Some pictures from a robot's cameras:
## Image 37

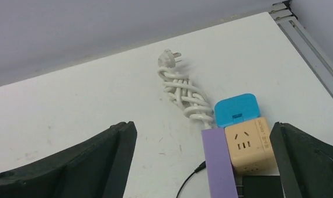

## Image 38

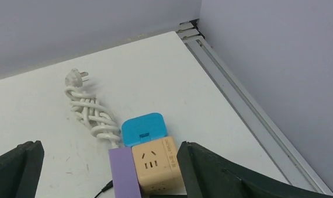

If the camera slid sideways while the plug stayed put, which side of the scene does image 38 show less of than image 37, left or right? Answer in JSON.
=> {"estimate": "left"}
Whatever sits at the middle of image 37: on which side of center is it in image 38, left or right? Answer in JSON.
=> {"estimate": "left"}
